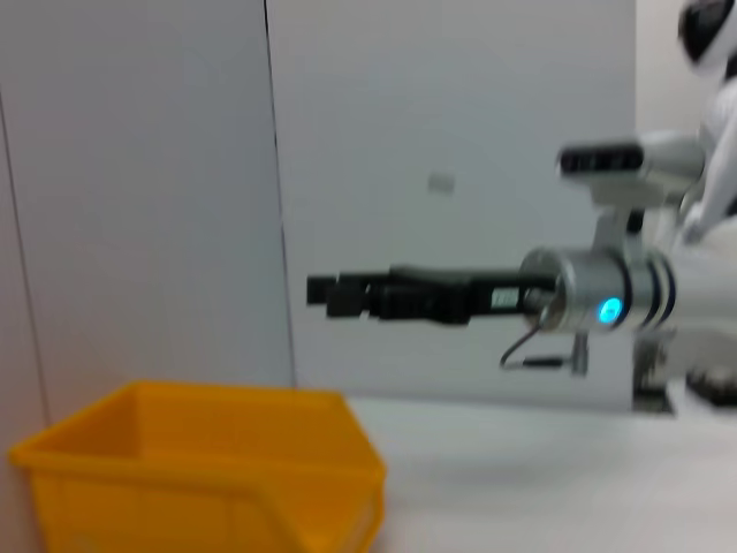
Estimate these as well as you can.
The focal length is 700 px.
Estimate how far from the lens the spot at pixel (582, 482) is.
It's about 61.3 centimeters away.
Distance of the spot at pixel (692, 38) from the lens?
It's roughly 178.3 centimeters from the lens.
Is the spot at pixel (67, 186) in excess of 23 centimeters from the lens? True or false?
True.
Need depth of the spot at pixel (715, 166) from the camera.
About 169.2 centimeters from the camera.
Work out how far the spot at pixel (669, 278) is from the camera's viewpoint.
It's 51.0 centimeters away.
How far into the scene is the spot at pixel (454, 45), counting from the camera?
75.5 centimeters from the camera.
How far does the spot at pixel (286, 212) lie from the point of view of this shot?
Maybe 84.1 centimeters.
